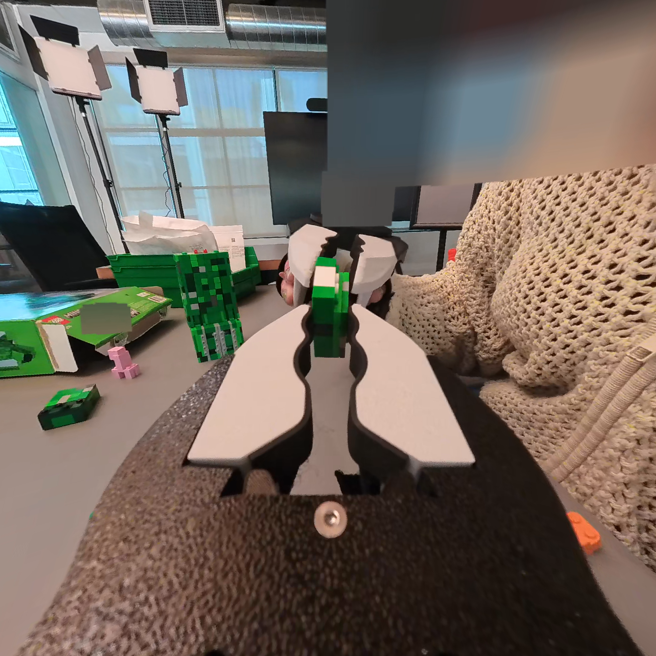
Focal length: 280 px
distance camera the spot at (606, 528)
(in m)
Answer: approximately 0.156m
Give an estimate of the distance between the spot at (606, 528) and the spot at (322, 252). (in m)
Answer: approximately 0.226m
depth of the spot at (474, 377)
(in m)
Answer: approximately 0.345m
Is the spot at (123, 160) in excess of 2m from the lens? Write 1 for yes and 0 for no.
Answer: 1
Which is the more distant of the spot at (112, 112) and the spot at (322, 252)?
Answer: the spot at (112, 112)
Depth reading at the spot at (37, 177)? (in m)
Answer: approximately 3.177m
